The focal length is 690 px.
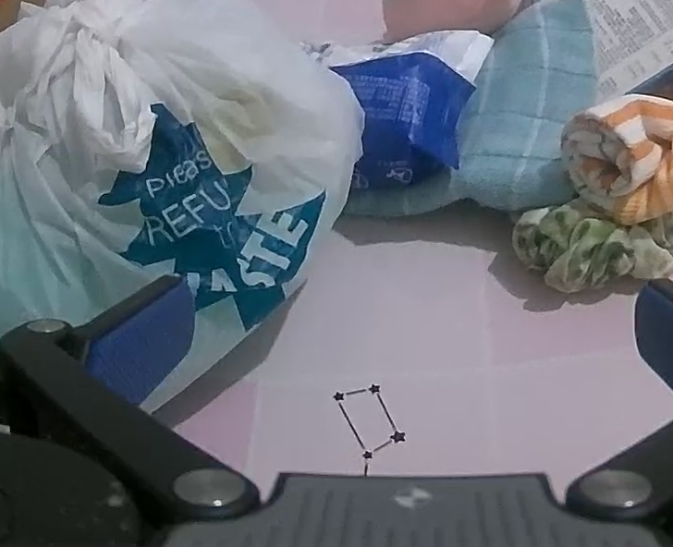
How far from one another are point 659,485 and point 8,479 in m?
0.063

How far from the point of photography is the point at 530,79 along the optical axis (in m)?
0.351

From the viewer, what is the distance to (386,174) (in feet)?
1.099

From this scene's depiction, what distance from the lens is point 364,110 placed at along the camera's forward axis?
32.3cm

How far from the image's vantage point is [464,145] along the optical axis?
1.128 feet

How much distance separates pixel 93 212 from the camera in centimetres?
24.3

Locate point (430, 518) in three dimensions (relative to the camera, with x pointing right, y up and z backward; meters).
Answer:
(0.008, -0.023, -0.060)

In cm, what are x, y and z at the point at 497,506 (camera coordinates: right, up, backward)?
(1.4, -2.2, -6.1)

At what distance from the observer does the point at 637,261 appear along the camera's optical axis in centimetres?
29.7

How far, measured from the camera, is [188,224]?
24.7 centimetres

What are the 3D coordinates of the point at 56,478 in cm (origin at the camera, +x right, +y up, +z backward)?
(-2.8, -2.1, -6.2)

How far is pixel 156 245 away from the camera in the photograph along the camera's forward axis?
248 millimetres

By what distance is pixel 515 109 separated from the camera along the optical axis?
345 millimetres
